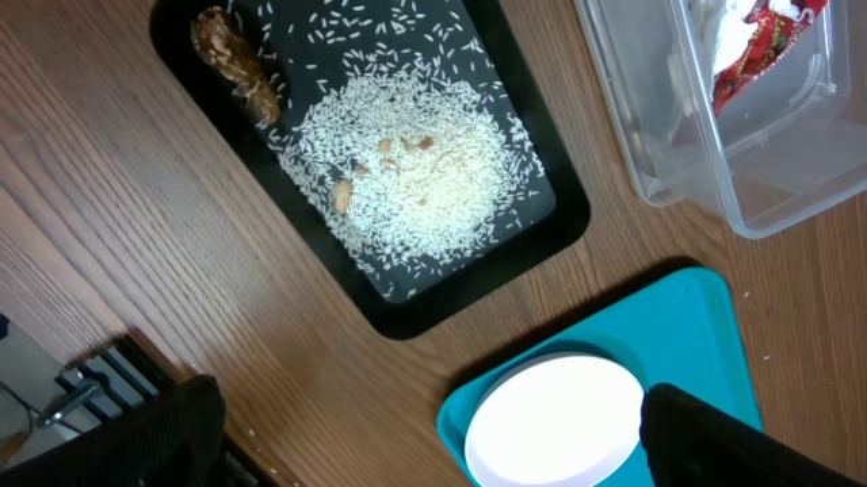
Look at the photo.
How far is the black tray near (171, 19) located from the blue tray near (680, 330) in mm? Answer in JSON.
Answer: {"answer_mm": 486}
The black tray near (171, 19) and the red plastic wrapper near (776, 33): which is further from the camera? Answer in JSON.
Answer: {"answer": "red plastic wrapper"}
